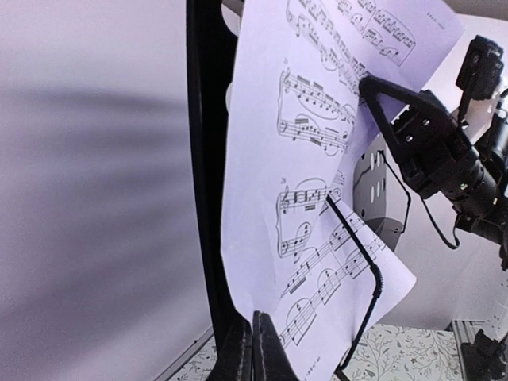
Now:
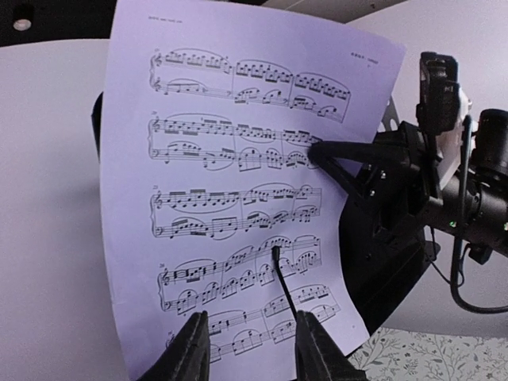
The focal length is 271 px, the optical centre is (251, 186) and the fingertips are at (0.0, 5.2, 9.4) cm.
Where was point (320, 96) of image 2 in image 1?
[388, 36]
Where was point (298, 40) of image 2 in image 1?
out of view
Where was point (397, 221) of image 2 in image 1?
[436, 166]
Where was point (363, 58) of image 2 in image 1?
[435, 21]
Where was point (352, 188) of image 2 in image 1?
[391, 130]
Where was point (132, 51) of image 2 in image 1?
out of view
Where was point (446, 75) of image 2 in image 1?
[496, 57]
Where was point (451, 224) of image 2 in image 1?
[461, 186]
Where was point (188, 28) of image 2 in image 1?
out of view
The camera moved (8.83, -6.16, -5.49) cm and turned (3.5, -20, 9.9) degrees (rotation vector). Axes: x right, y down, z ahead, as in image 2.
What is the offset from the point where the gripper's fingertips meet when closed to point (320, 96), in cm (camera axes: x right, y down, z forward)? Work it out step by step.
In image 1: (388, 36)
Lens distortion: too large to triangulate
Depth ≈ 19.2 cm
Right of the camera ≈ 5.2 cm
Down from the camera ≈ -6.8 cm
From the fingertips = (right, down, depth) - fingertips = (5.2, -6.8, 19.2) - (0.0, 5.2, 9.4) = (5.2, -12.0, 9.8) cm
Between the fingers? no
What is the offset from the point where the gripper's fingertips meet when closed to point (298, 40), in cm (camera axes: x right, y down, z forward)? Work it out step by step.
In image 1: out of view, so can't triangulate
Depth ≈ 16.8 cm
Right of the camera ≈ 3.2 cm
Down from the camera ≈ -10.1 cm
From the fingertips = (right, down, depth) - fingertips = (3.2, -10.1, 16.8) - (0.0, 5.2, 9.4) = (3.2, -15.3, 7.4) cm
Between the fingers? no
